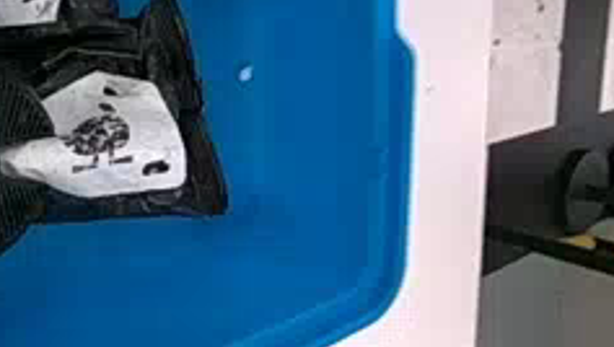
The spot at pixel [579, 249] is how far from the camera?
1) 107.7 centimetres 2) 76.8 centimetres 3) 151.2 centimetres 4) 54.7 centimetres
3

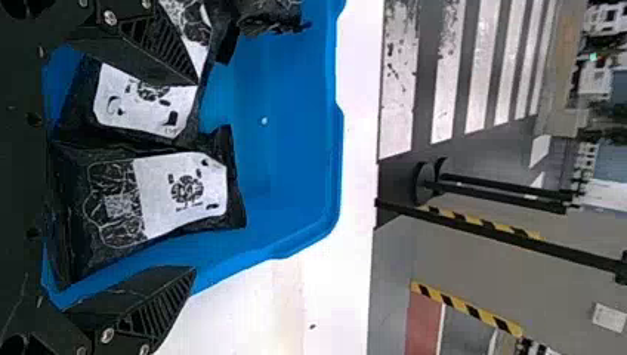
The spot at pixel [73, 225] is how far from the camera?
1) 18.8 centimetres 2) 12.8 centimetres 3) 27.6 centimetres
1

